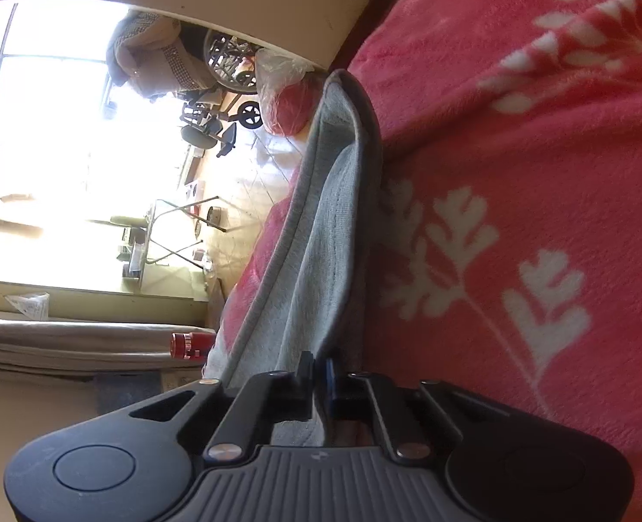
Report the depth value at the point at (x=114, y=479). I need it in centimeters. 4.0 cm
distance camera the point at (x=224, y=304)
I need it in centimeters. 169.1 cm
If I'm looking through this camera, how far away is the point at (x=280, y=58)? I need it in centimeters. 108.7 cm
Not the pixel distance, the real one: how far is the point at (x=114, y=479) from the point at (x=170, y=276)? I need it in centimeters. 212.1 cm
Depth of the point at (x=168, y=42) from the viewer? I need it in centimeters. 94.4 cm
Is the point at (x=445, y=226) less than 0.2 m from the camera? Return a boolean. True
